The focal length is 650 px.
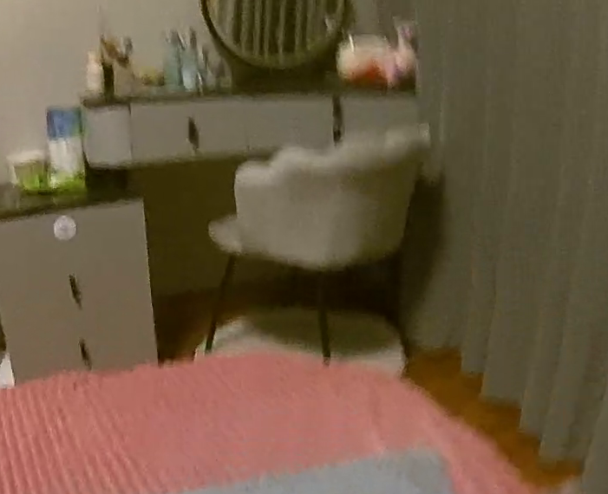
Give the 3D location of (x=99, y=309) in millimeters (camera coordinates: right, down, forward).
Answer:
(-522, 148, 1608)

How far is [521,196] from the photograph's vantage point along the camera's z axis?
1.39 meters

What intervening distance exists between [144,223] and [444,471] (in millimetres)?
1153

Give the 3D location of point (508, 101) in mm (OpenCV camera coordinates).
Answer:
(455, -343, 1403)

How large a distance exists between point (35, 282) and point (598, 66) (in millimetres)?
1344

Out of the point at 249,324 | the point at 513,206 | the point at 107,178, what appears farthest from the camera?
the point at 249,324

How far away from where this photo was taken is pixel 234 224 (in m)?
1.68

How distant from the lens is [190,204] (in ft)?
5.74

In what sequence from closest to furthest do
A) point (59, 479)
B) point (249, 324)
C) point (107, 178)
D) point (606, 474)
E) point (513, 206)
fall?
point (59, 479), point (606, 474), point (513, 206), point (107, 178), point (249, 324)

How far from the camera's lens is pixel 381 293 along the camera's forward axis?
6.830 ft

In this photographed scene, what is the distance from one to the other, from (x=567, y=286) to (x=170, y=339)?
3.808 ft

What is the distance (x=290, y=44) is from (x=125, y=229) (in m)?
0.79

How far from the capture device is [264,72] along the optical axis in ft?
6.29

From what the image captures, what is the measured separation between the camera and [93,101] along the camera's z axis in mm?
1520

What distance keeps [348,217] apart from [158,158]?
482 millimetres

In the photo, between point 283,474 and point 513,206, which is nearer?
point 283,474

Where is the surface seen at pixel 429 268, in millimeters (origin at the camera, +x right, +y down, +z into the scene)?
(350, 53, 1804)

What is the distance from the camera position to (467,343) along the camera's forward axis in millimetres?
1637

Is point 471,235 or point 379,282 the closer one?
point 471,235

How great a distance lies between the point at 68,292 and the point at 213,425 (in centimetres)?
101.9

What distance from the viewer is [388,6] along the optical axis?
76.57 inches

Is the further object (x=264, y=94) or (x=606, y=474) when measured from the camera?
(x=264, y=94)

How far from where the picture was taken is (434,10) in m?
1.65
